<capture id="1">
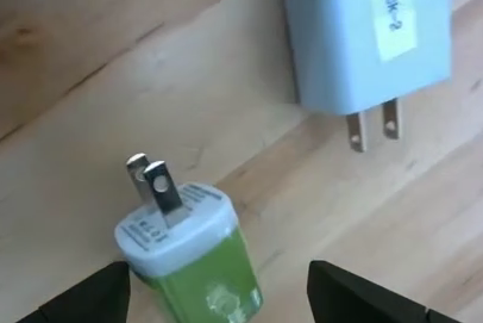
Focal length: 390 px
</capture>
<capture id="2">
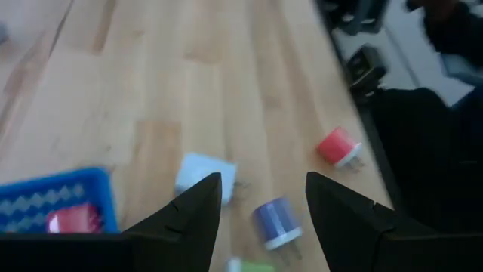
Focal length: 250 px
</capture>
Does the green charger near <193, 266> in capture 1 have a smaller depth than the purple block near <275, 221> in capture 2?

yes

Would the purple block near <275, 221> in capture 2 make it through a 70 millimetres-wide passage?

yes

